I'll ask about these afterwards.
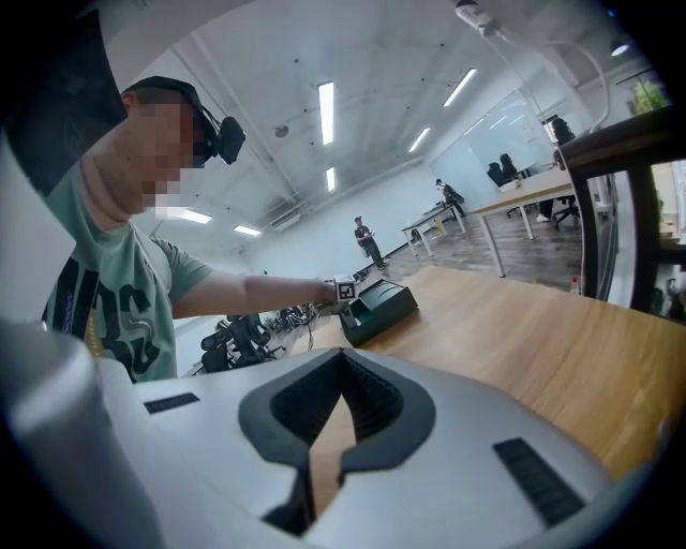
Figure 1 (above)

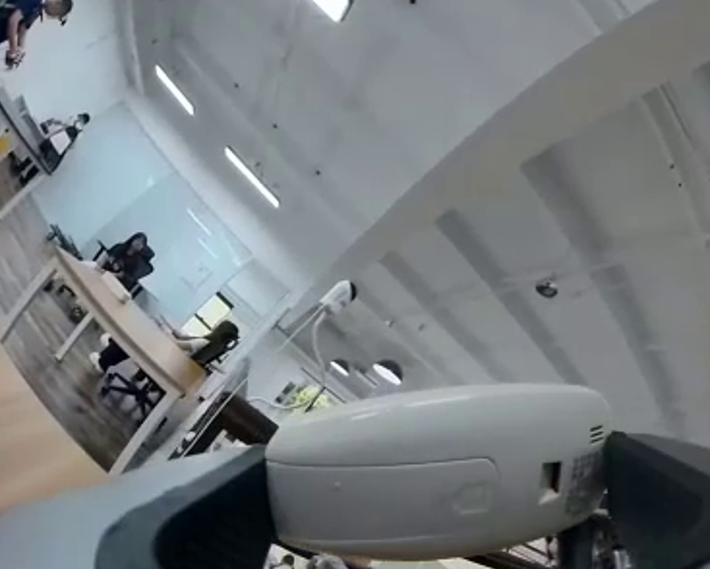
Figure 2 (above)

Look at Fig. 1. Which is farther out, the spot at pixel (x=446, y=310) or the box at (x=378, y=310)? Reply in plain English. The box at (x=378, y=310) lies farther out.
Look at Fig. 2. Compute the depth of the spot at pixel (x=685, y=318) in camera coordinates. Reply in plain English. 5.6 ft or so.
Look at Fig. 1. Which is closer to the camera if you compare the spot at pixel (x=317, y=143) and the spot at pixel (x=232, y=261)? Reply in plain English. The spot at pixel (x=317, y=143), I think.
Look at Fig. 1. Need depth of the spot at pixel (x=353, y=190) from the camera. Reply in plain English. Somewhere near 16.9 ft.
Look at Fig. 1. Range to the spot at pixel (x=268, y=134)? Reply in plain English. Maybe 7.4 ft.
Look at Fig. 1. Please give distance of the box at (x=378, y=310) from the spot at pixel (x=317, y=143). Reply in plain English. ~14.2 ft
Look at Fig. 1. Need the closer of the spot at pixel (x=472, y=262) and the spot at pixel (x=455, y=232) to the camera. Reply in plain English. Pretty sure it's the spot at pixel (x=472, y=262).
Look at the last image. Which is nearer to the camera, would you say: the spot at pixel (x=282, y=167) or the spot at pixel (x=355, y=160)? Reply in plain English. The spot at pixel (x=355, y=160), by the look of it.
